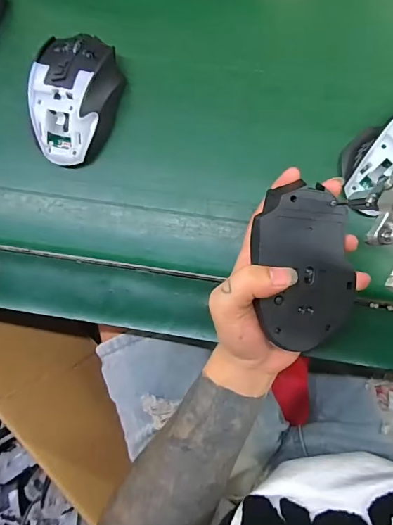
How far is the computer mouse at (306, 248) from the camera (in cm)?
29.3
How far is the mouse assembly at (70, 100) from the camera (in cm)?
34.9
